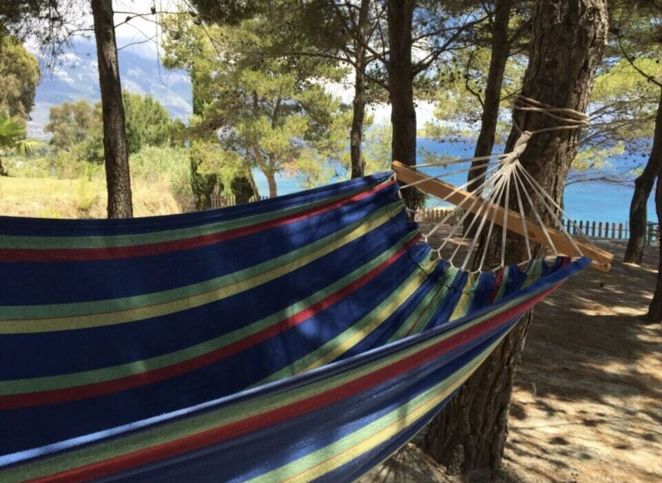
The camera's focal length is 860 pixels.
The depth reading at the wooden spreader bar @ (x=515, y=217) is 3.04 metres.
